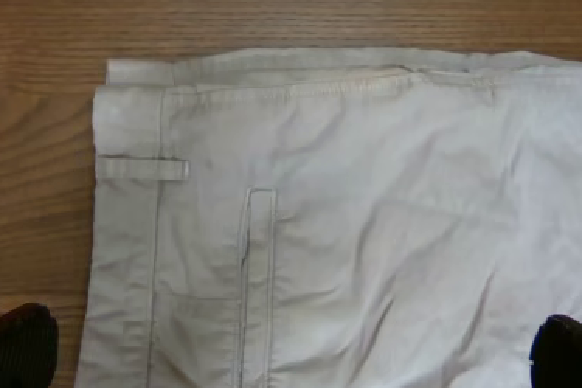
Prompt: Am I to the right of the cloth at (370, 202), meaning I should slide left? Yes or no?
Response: no

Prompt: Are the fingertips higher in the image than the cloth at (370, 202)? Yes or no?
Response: no

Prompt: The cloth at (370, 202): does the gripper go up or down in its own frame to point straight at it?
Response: down

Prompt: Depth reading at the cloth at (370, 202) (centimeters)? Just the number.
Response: 33.3

